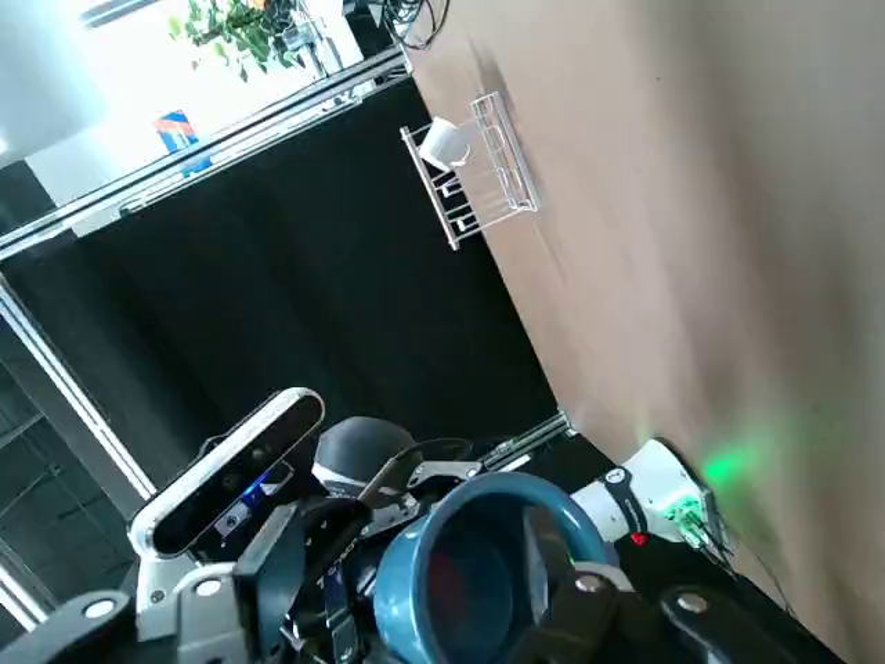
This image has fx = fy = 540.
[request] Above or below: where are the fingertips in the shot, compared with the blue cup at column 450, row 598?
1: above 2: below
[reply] 1
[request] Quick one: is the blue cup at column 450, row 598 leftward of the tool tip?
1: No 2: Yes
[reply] 1
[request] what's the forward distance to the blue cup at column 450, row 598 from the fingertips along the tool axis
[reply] 24mm.
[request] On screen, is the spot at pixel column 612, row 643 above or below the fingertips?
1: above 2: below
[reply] 2
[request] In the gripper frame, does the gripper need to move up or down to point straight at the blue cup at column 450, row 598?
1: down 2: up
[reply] 1
